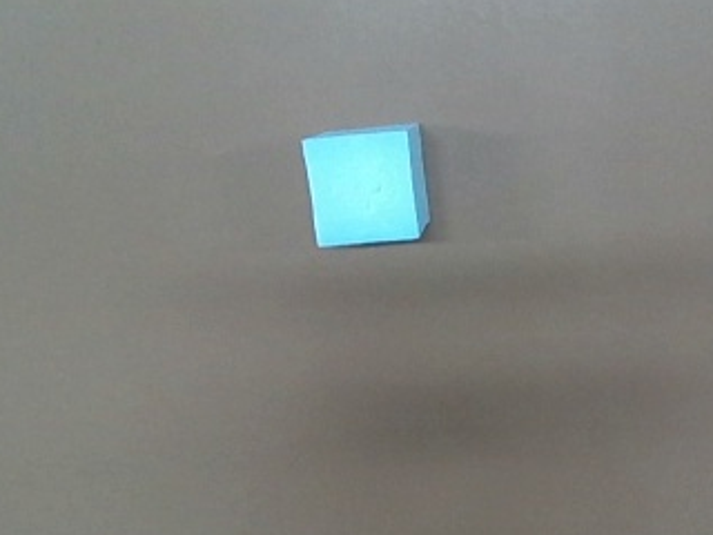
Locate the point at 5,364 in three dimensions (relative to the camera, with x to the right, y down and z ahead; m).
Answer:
(-0.235, 0.066, 0.627)

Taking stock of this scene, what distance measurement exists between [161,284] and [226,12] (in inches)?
7.07

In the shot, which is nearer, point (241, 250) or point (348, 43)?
point (348, 43)

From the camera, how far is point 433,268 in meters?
0.555

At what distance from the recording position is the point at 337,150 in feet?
1.598

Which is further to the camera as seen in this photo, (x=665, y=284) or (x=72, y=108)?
(x=72, y=108)

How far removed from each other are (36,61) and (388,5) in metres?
0.221

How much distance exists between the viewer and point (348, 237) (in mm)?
500

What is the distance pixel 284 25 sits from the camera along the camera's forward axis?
53.3 centimetres

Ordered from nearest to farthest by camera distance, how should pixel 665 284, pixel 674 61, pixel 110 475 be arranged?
pixel 674 61 < pixel 665 284 < pixel 110 475

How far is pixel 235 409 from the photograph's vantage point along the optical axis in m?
0.606

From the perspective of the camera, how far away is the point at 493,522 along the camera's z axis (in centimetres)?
59.3

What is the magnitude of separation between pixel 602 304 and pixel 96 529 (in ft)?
1.297

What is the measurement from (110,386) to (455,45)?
0.327 m

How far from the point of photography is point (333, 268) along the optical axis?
0.568 m

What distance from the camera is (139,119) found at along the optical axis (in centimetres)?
56.5

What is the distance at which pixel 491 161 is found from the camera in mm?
531

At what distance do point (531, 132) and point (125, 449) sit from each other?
0.354 m

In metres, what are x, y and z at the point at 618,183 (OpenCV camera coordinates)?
(0.162, -0.052, 0.519)

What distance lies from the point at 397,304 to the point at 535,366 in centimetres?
10.0

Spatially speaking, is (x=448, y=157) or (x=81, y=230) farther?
(x=81, y=230)

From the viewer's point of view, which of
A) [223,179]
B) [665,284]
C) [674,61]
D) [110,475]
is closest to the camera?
[674,61]

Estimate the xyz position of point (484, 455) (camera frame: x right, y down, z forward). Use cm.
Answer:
(8.8, 12.8, 58.1)
